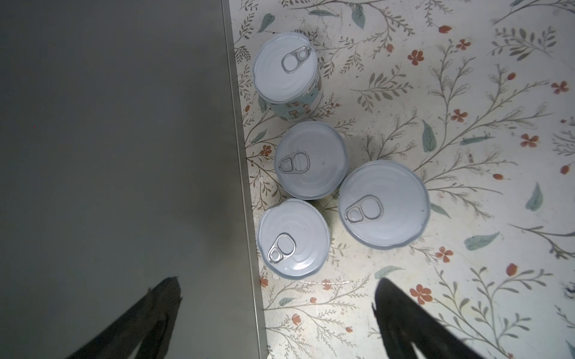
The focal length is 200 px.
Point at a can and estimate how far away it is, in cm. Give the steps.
Position in the image: (286, 70)
Edge pixels: (253, 82), (318, 72)
Apparent span = √((318 − 253)² + (82 − 72)²) = 66 px
Physical span ≈ 7.3 cm
Distance from the camera = focal length × physical span / apparent span = 200 × 7.3 / 66 = 22.1 cm
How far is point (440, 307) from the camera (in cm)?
20.9
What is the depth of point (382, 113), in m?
0.244
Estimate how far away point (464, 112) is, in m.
0.219
